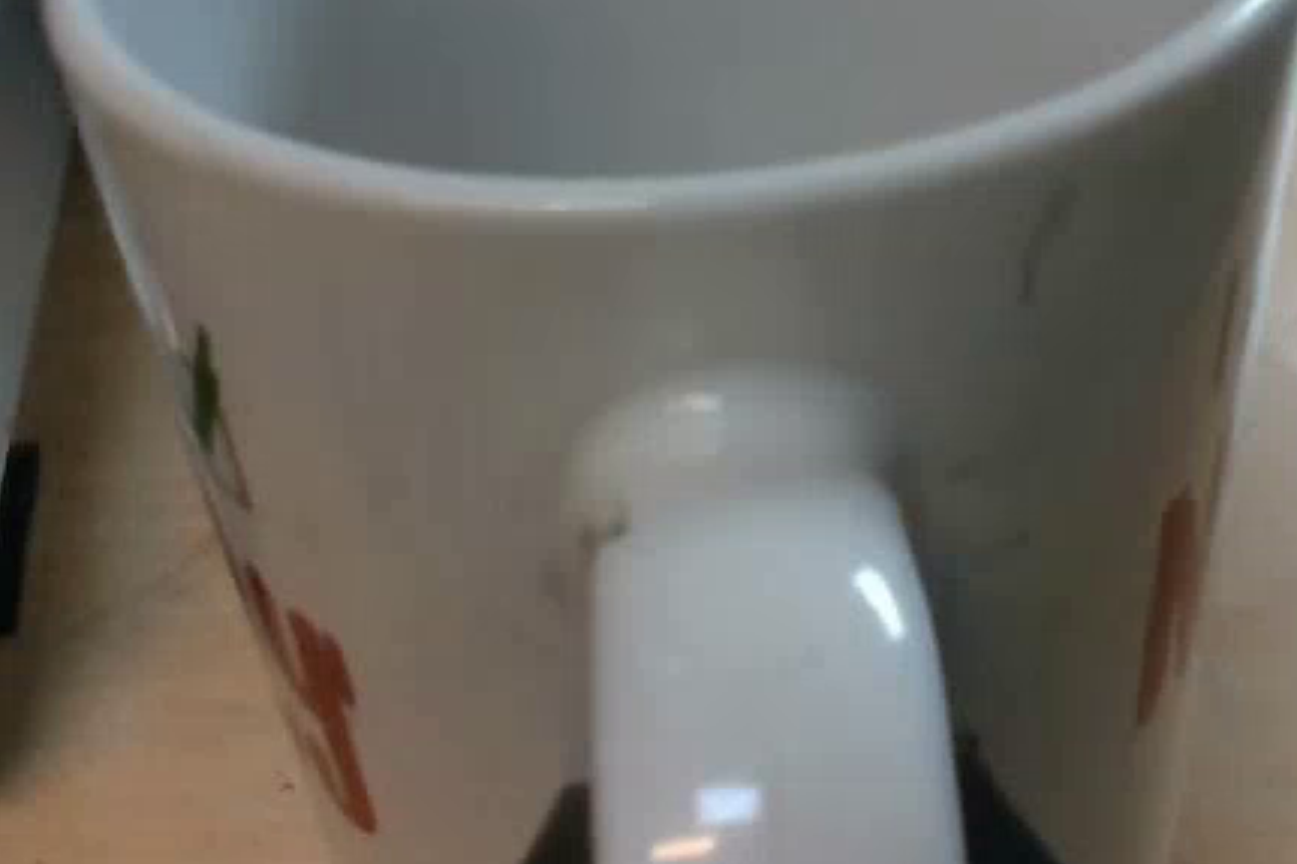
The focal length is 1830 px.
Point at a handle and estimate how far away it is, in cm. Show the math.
Position in the image: (765, 754)
Endpoints: (591, 784), (954, 768)
Span in the image = √((954 − 591)² + (784 − 768)²) = 363 px
Physical span ≈ 1.6 cm
Distance from the camera = focal length × physical span ÷ span in the image = 1830 × 1.6 ÷ 363 = 8.1 cm
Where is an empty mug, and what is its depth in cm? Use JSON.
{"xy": [675, 91], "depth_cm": 16.4}
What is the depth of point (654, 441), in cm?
9.6
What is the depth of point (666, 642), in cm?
8.4
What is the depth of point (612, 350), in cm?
9.6
